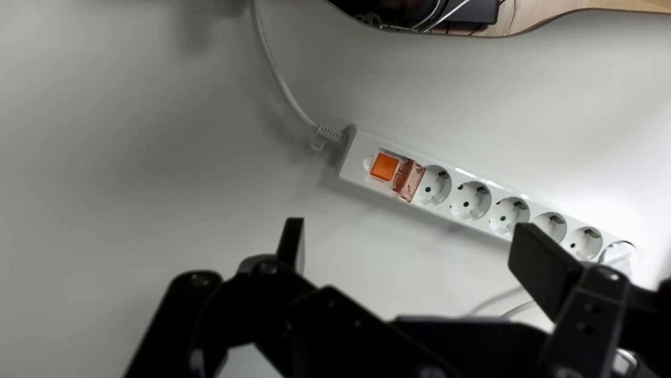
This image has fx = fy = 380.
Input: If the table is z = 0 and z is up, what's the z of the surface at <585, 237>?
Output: 3.3 cm
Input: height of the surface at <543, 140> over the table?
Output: 0.0 cm
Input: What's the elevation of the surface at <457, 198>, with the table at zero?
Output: 2.7 cm
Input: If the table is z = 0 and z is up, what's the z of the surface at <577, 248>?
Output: 3.5 cm
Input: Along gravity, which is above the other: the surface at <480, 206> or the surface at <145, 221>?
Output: The surface at <480, 206>
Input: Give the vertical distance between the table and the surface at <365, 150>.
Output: 3.7 cm
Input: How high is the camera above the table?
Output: 37.1 cm
